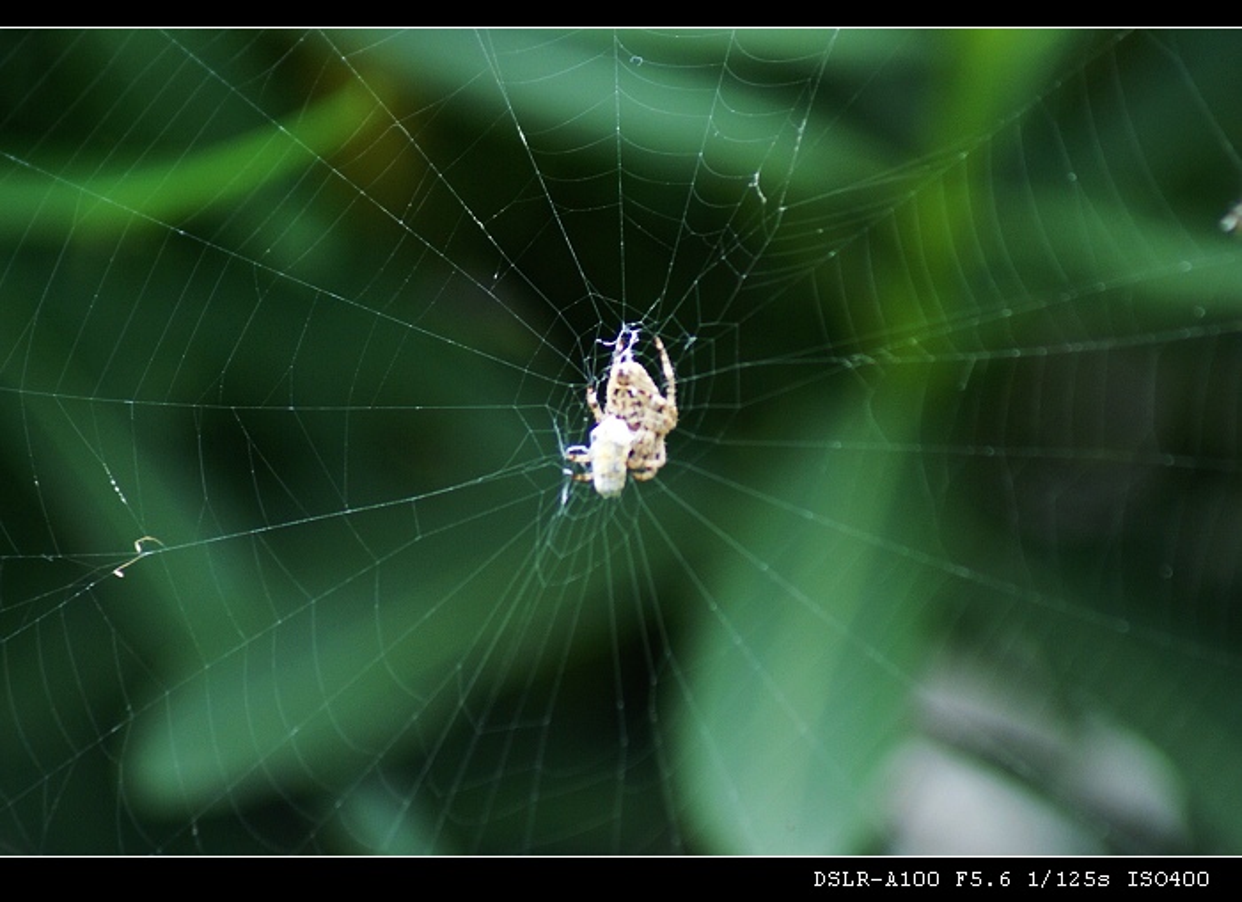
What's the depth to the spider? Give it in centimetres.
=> 15.6 centimeters
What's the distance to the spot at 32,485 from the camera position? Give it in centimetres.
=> 12.2 centimeters
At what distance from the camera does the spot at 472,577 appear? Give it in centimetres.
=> 13.2 centimeters
